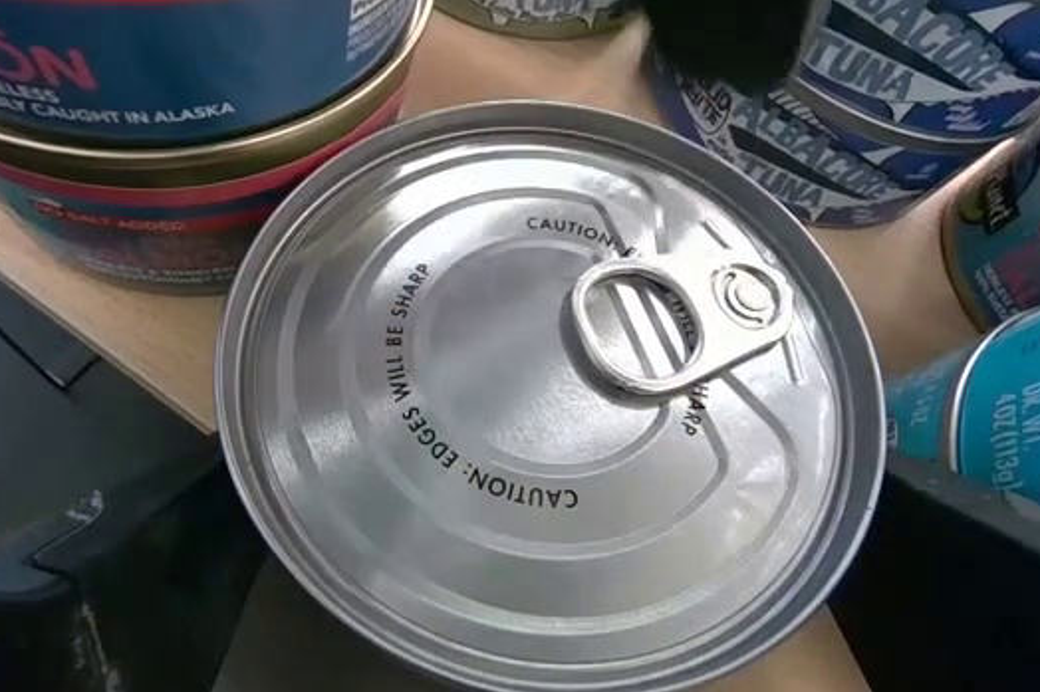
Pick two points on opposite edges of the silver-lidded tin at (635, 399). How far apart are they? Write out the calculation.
Physical size: about 8.0 cm
Opposite edges: (217, 399), (882, 399)
Size in the image = 882 - 217 = 665 px
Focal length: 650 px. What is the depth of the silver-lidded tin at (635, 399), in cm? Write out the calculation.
Depth = focal length * physical size / size in the image = 650 * 8.0 / 665 = 7.8 cm
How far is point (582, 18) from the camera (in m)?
0.161
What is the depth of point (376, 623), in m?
0.067
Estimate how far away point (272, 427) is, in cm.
7.6
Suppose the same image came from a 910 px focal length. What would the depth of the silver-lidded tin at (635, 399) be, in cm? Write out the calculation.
Depth = focal length * physical size / size in the image = 910 * 8.0 / 665 = 10.9 cm
